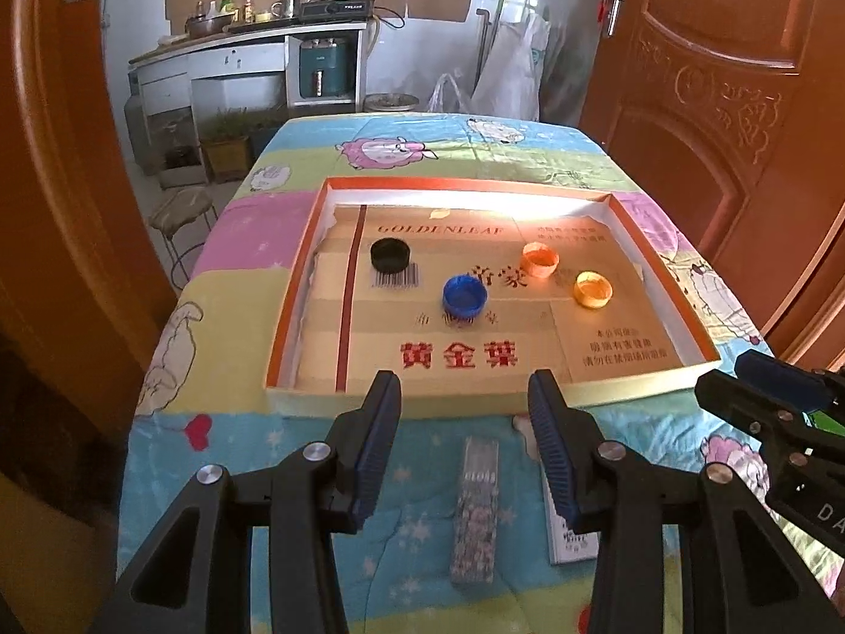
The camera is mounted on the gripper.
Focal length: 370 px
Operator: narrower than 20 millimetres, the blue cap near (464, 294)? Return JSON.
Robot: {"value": false}
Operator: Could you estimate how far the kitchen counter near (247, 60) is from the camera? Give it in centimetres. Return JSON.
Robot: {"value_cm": 117.6}
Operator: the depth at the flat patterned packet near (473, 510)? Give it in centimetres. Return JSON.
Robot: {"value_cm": 15.6}
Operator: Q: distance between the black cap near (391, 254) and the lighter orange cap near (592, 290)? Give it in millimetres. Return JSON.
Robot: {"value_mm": 159}
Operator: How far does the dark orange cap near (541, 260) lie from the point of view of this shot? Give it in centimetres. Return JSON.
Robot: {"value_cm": 30.4}
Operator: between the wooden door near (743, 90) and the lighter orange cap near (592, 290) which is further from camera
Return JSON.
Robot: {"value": "wooden door"}
